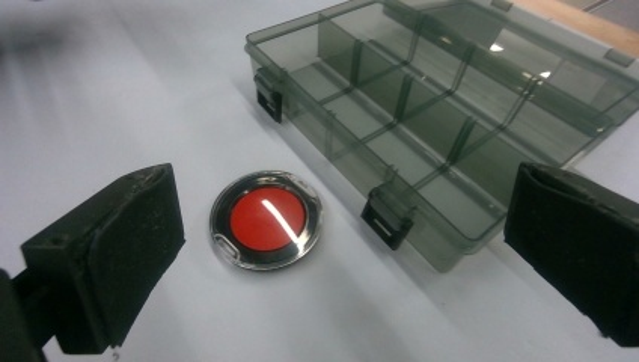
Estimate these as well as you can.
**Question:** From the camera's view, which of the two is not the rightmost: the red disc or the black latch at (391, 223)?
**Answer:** The red disc

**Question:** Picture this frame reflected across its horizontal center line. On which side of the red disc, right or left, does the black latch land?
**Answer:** Right

